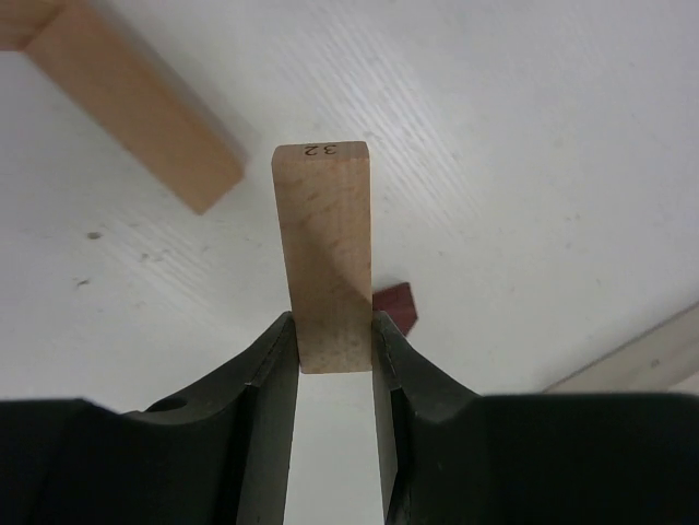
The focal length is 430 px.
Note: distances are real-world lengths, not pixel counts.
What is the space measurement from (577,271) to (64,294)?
0.30 meters

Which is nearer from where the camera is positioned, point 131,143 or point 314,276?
point 314,276

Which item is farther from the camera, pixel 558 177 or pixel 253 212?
pixel 558 177

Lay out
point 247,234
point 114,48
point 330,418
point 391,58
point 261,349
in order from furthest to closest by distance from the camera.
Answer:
point 330,418, point 247,234, point 391,58, point 114,48, point 261,349

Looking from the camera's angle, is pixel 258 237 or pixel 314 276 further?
pixel 258 237

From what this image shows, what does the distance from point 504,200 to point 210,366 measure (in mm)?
198

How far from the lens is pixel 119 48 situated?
16.8cm

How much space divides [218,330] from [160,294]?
0.04 m

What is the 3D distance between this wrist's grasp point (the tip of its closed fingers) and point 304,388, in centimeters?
14.4

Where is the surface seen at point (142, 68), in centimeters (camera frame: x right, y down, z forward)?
(-8.4, -7.9, 17.2)

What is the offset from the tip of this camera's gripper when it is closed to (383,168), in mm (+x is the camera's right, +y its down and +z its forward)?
(22, -70, 77)

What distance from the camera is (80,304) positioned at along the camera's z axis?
0.22 metres

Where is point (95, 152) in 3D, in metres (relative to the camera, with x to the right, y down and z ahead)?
(-0.116, -0.051, 0.193)

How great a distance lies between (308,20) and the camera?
0.619ft

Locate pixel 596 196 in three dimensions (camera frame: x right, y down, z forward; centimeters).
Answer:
(15.0, -4.2, 26.2)

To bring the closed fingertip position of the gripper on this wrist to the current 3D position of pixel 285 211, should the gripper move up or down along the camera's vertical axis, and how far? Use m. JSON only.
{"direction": "up", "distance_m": 0.033}

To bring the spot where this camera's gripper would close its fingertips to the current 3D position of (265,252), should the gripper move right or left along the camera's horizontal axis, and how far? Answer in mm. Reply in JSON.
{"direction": "left", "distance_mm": 41}

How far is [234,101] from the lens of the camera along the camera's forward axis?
196 mm

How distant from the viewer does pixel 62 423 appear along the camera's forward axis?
0.108 feet

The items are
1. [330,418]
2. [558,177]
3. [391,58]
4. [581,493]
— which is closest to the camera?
[581,493]

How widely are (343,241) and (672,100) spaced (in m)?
0.24

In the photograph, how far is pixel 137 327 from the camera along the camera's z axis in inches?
9.20

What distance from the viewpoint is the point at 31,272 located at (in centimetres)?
20.9

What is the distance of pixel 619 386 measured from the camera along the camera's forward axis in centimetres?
33.5

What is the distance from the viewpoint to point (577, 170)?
0.826ft

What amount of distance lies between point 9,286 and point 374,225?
18.6 centimetres

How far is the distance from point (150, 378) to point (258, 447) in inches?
8.00
